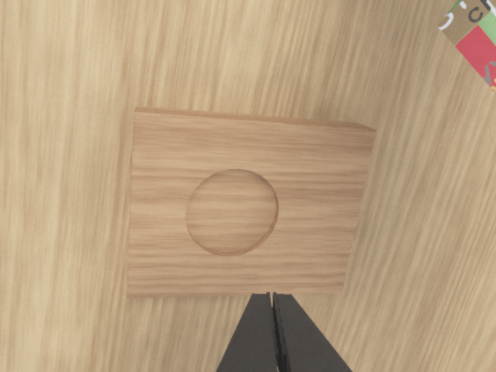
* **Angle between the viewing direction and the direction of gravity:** 24 deg
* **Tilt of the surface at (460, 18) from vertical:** 76 deg
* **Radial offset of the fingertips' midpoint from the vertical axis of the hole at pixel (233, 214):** 3 millimetres
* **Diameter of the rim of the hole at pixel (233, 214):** 42 millimetres
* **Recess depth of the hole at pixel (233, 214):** 4 millimetres
